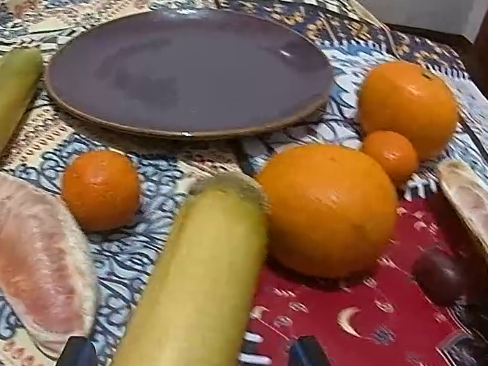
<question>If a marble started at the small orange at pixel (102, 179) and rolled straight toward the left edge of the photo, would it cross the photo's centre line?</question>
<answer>No.</answer>
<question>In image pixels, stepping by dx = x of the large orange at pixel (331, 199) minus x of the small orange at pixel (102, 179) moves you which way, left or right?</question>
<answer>Right.</answer>
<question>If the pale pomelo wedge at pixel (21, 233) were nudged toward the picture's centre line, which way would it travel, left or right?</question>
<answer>Right.</answer>
